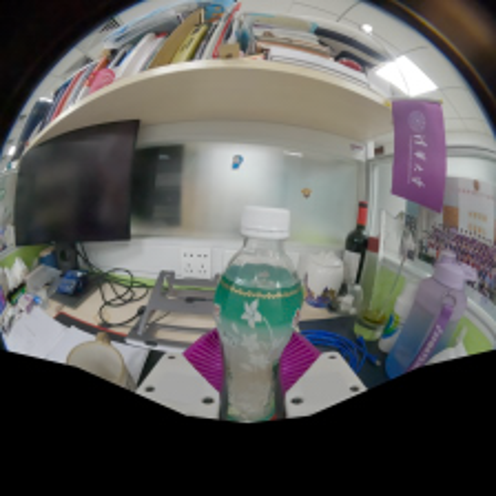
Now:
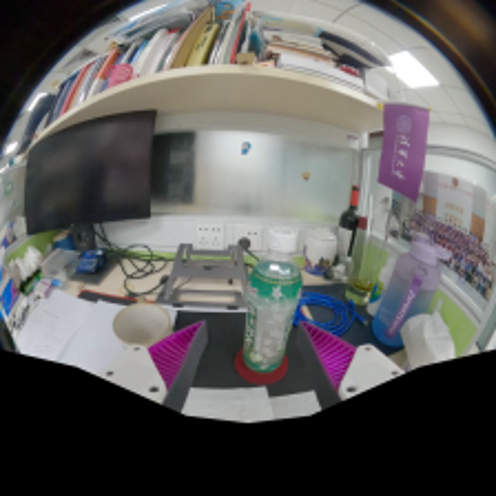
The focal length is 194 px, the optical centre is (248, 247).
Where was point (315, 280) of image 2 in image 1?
[318, 313]
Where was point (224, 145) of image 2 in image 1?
[213, 158]
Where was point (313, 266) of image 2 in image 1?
[315, 298]
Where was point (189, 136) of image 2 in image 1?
[175, 150]
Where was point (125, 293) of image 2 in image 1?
[99, 321]
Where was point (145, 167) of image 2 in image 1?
[125, 182]
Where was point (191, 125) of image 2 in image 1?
[177, 137]
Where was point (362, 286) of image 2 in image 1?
[373, 319]
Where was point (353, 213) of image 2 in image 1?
[360, 234]
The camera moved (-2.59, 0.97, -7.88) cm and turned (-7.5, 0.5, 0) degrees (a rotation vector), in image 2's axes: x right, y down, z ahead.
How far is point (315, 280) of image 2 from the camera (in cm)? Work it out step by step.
Match in image 1: (318, 313)
Lens distortion: too large to triangulate
Depth ≈ 54.1 cm
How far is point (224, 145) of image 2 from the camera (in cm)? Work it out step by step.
Match in image 1: (213, 158)
Lens distortion: too large to triangulate
Depth ≈ 50.4 cm
